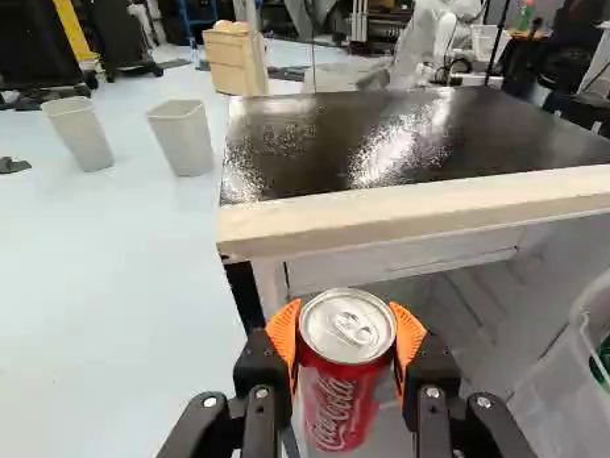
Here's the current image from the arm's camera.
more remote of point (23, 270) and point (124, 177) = point (124, 177)
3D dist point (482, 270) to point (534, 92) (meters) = 2.9
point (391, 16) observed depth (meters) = 4.9
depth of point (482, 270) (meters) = 0.6
